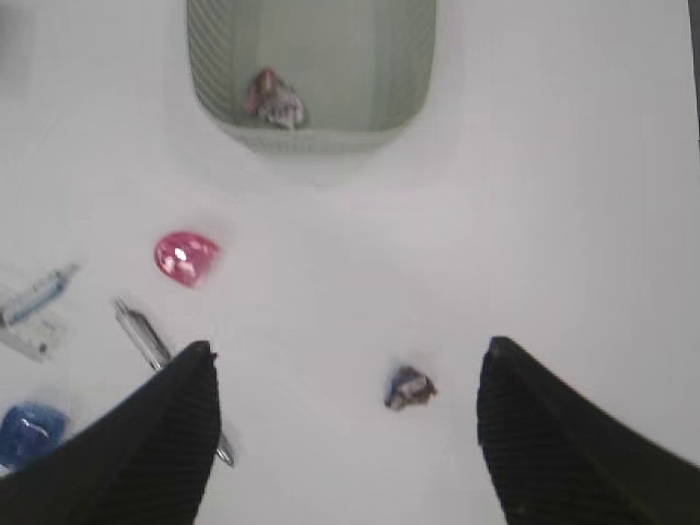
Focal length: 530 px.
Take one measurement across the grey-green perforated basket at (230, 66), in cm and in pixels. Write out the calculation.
Actual size ≈ 14.9 cm
Opposite edges: (191, 77), (431, 77)
Size in pixels = 431 - 191 = 240 px
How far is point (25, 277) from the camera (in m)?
0.389
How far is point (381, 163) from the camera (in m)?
0.421
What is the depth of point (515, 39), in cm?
44.2
